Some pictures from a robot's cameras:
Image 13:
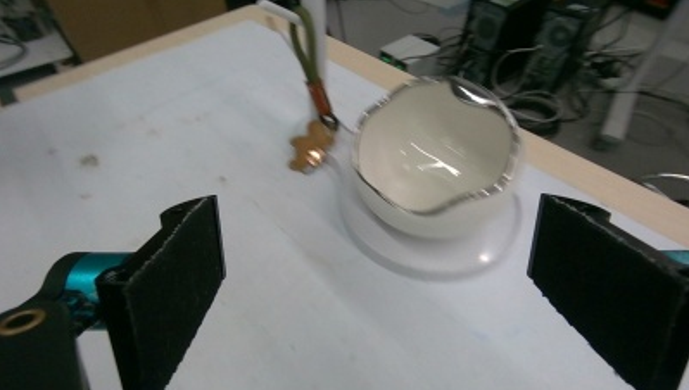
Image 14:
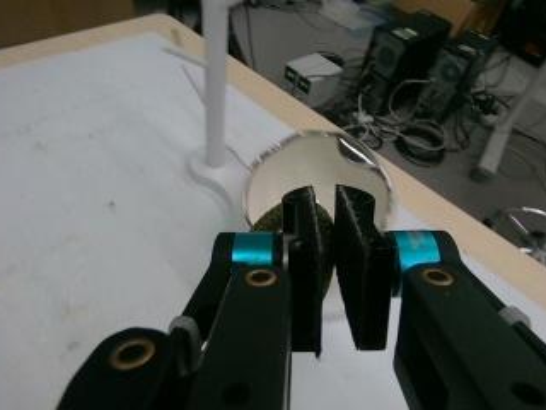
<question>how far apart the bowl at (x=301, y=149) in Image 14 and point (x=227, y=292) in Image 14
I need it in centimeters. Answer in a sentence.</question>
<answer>The direct distance between the bowl at (x=301, y=149) in Image 14 and point (x=227, y=292) in Image 14 works out to 28.5 centimeters.</answer>
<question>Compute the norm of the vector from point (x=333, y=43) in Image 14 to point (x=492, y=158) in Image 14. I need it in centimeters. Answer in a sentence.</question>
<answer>The 3D distance between point (x=333, y=43) in Image 14 and point (x=492, y=158) in Image 14 comes to 113.7 centimeters.</answer>
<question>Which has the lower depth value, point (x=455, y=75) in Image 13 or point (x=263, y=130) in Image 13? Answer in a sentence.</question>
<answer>Checking point (x=455, y=75) in Image 13 against point (x=263, y=130) in Image 13, the one with less depth is point (x=263, y=130) in Image 13.</answer>
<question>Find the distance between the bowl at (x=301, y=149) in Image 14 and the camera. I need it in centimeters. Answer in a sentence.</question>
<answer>Relative to the camera, the bowl at (x=301, y=149) in Image 14 sits at a depth of 34.0 centimeters.</answer>
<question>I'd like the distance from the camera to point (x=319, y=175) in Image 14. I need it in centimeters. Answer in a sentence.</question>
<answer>The estimated depth of point (x=319, y=175) in Image 14 from the camera is 34.6 centimeters.</answer>
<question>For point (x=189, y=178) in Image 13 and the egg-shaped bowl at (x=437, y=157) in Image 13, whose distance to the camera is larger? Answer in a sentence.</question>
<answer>Of point (x=189, y=178) in Image 13 and the egg-shaped bowl at (x=437, y=157) in Image 13, the camera is farther from point (x=189, y=178) in Image 13.</answer>
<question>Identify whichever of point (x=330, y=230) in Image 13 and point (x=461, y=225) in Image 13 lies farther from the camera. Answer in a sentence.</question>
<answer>Checking point (x=330, y=230) in Image 13 against point (x=461, y=225) in Image 13, the farther from the camera turns out to be point (x=330, y=230) in Image 13.</answer>
